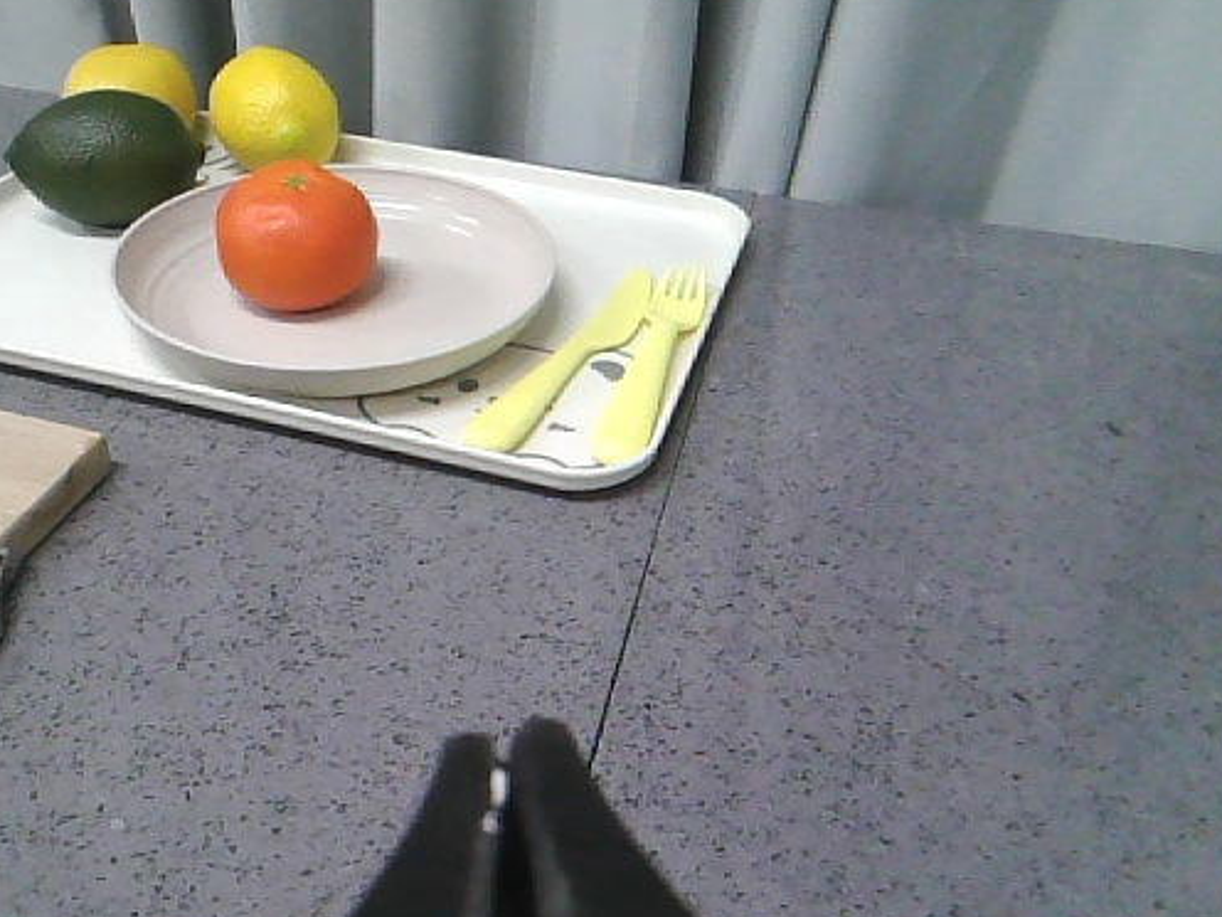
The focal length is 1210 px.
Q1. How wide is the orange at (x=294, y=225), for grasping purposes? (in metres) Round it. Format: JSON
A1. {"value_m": 0.07}

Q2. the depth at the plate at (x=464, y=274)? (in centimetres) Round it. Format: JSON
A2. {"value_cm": 59}

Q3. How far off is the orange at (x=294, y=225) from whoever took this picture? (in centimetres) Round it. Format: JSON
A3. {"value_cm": 52}

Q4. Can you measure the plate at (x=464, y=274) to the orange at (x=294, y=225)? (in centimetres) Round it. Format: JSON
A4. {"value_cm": 10}

